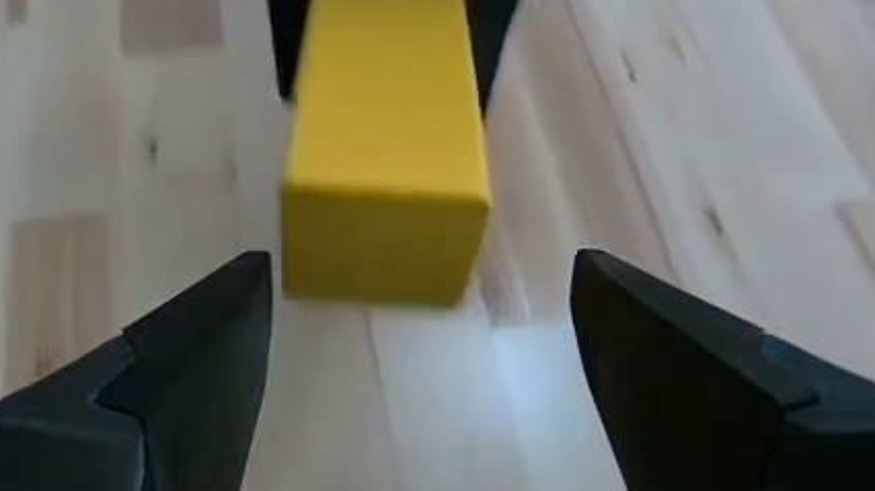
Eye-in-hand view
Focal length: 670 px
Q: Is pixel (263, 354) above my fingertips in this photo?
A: No.
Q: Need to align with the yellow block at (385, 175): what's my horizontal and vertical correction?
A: Move 0.8 centimetres to the left and 2.3 centimetres up to align with the yellow block at (385, 175).
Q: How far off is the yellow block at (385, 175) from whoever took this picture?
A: 9.0 centimetres, roughly.
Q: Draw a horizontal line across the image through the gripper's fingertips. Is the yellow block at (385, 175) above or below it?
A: In the image, the yellow block at (385, 175) is above the gripper's fingertips.
